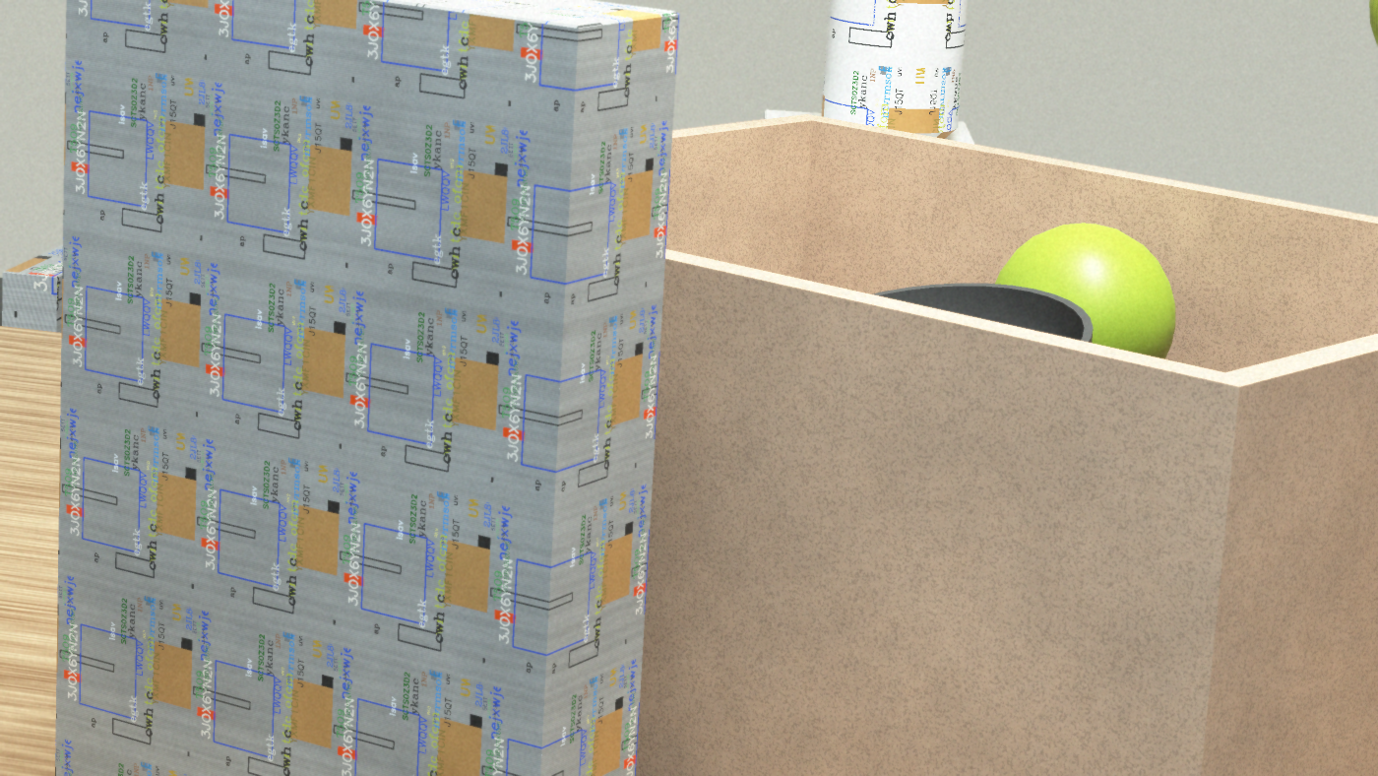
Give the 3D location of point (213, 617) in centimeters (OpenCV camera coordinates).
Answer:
(-15.6, 7.5, 107.5)

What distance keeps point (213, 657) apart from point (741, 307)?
208 mm

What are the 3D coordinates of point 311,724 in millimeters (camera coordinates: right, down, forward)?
(-122, 108, 1060)

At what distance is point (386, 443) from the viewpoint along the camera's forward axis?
1.025m

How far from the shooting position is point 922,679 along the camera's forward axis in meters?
1.049

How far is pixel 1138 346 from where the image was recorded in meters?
1.246

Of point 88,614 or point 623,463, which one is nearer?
point 623,463

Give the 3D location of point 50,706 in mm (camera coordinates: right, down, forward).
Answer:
(-249, 124, 1284)

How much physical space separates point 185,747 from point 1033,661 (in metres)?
0.285

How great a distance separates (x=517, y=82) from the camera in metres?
0.977

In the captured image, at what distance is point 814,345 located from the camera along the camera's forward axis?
1059mm

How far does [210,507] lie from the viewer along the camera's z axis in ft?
3.502

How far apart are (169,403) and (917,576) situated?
249mm

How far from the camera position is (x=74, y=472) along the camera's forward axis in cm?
109.6

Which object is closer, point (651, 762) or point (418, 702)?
point (418, 702)

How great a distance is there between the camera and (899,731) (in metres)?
1.059

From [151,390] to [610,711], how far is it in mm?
184

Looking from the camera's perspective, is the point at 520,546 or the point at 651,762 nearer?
the point at 520,546

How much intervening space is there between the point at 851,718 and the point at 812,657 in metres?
0.024

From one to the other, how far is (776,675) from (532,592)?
0.389 ft

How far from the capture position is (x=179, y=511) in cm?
107.5
